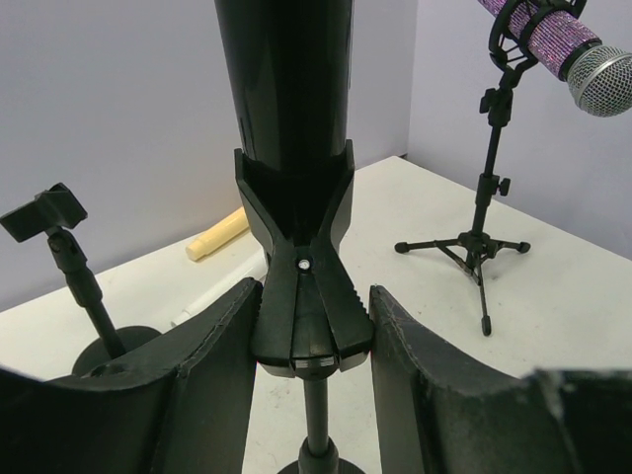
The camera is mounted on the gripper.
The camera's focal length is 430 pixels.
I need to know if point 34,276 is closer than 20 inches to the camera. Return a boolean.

False

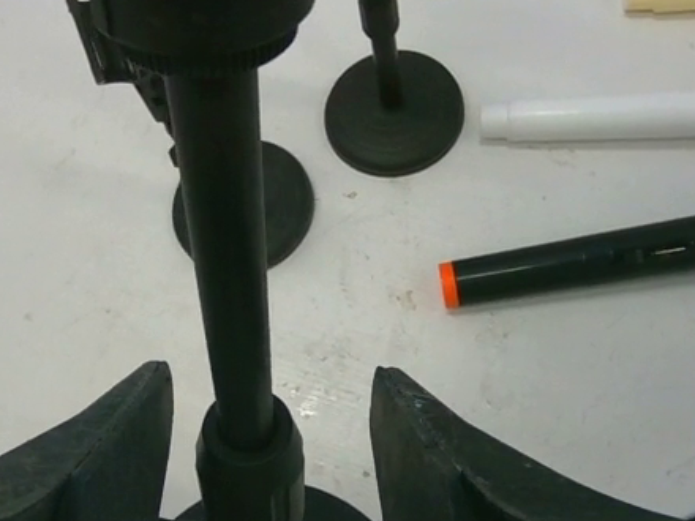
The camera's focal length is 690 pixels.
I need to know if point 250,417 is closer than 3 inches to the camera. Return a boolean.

False

